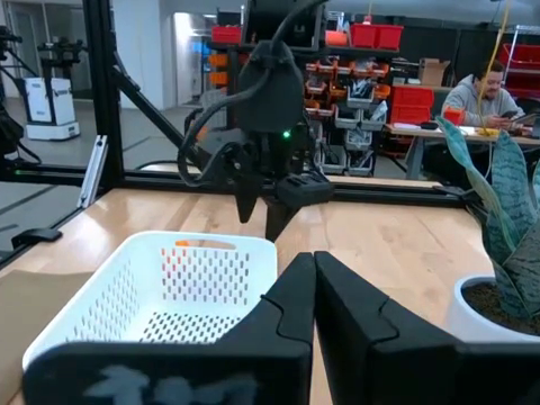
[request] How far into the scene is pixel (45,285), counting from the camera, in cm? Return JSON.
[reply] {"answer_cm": 39.9}
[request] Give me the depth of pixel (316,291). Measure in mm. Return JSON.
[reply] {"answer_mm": 81}
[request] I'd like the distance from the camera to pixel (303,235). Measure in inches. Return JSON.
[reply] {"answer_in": 22.5}
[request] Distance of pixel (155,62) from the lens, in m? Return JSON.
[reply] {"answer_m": 4.283}
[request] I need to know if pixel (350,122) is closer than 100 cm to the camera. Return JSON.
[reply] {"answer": false}
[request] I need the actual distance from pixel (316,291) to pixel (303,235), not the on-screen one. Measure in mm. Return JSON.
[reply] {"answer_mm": 493}
